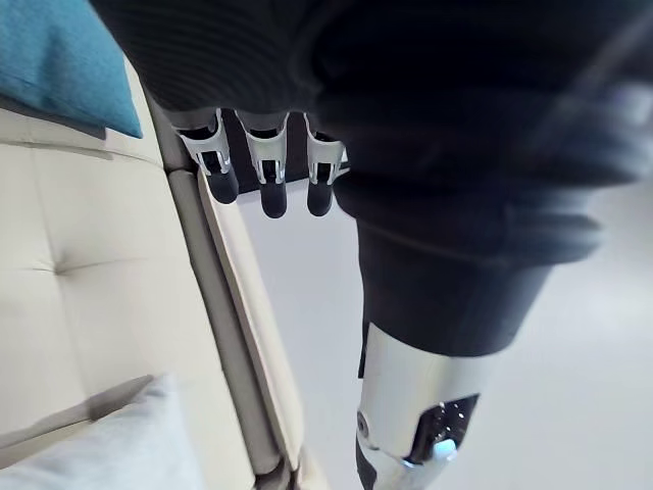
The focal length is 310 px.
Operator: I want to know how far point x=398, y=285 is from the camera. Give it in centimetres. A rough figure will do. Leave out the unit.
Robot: 7
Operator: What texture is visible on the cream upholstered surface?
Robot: Tufted, with seams
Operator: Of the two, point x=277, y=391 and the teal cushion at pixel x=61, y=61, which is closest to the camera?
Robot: teal cushion at pixel x=61, y=61
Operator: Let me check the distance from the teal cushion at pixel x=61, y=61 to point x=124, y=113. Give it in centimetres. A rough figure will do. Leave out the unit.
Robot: 11
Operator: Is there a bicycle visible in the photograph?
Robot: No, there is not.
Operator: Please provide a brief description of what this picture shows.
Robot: The picture shows a close view of a black and silver robotic hand beside a cream tufted upholstered surface with cushions on it.
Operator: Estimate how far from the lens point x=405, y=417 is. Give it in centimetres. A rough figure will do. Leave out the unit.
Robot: 9
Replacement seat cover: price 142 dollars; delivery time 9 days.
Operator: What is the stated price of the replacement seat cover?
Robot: 142 dollars
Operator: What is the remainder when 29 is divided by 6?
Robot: Five
